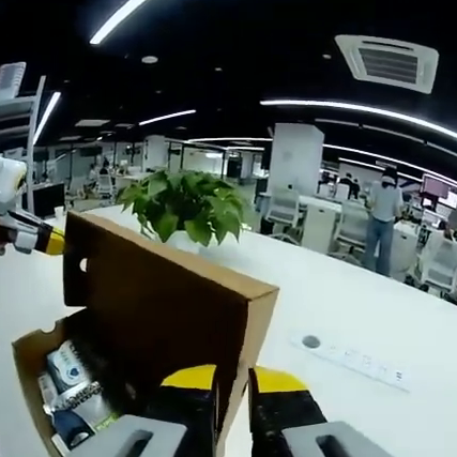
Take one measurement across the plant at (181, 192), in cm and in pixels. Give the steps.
True size ≈ 15.5 cm
Opposite edges: (178, 230), (184, 171)
Size in the image = √((184 - 178)² + (230 - 171)²) = 59 px
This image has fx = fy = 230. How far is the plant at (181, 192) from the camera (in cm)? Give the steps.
Depth = focal length · true size / size in the image = 230 · 15.5 / 59 = 60.4 cm
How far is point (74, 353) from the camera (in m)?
0.250
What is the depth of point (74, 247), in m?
0.266
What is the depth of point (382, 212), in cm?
218.2
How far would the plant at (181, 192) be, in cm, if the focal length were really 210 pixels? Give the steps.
Depth = focal length · true size / size in the image = 210 · 15.5 / 59 = 55.2 cm
